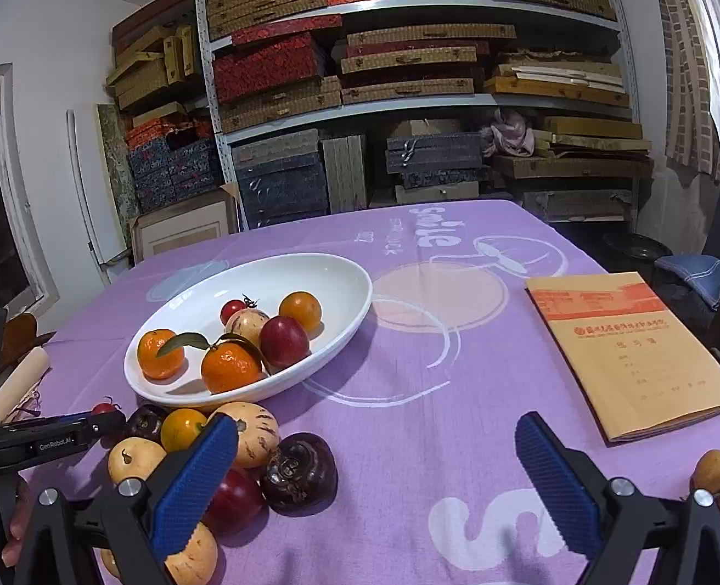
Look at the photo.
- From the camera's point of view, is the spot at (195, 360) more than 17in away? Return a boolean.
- false
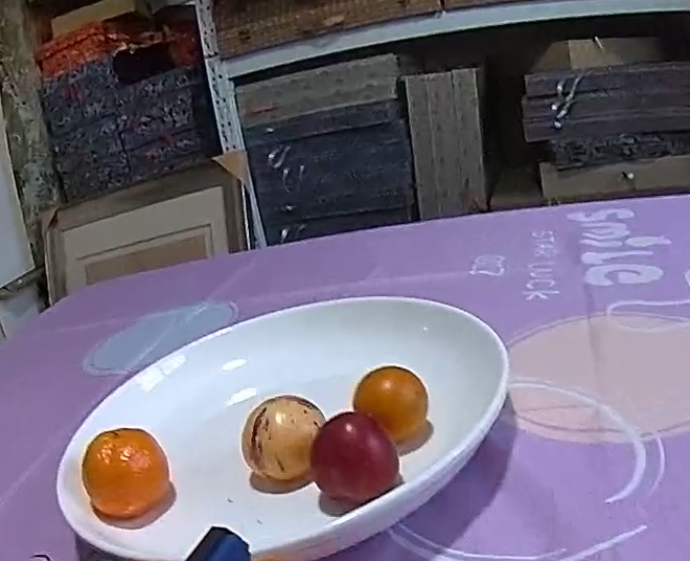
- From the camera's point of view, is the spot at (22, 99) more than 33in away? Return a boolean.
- true
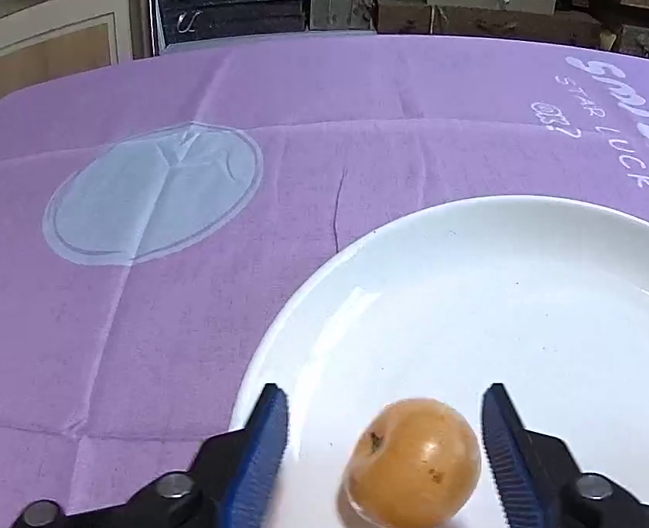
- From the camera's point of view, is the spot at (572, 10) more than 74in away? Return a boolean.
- false
